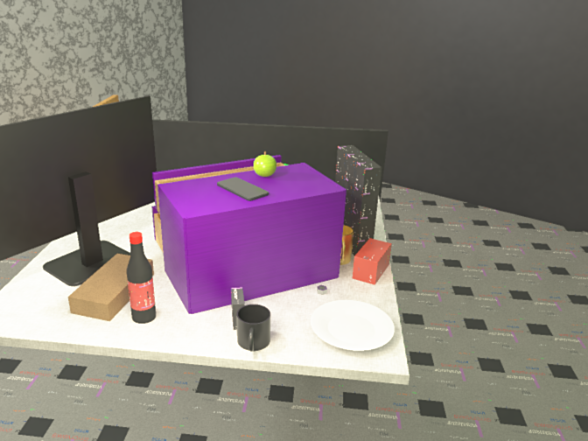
[INFO] spatial distance the surface at column 207, row 253 to the monitor at column 61, row 181: 0.5 m.
[INFO] Distance (the bottle at column 140, row 282, the plate at column 352, row 325): 0.5 m.
[INFO] the surface at column 54, row 273 ↔ the box at column 372, row 261 distance: 0.9 m.
[INFO] closer: the box at column 372, row 261 or the bottle at column 140, row 282: The bottle.
[INFO] distance camera to the plate at column 352, row 325: 1.3 m.
[INFO] depth to the monitor at column 61, row 181: 1.4 m.
[INFO] depth to the surface at column 207, row 253: 1.3 m.
